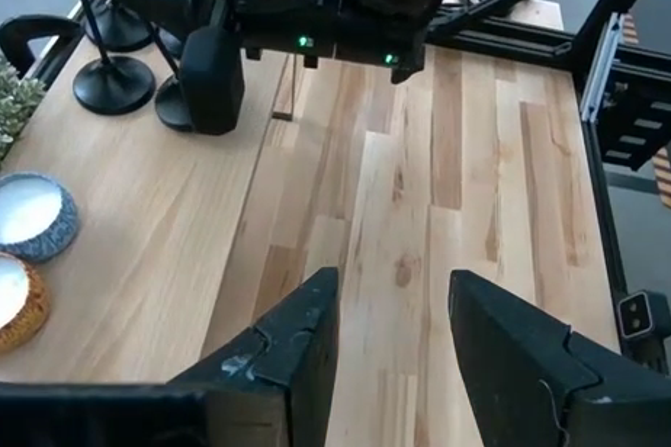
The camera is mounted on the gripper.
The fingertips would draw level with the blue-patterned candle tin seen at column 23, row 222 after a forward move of 0.199m.
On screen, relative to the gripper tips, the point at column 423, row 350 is lower.
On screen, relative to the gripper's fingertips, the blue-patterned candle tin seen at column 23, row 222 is higher.
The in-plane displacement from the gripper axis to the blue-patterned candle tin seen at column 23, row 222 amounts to 0.236m left and 0.057m down.
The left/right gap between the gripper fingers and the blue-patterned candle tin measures 0.236m left.
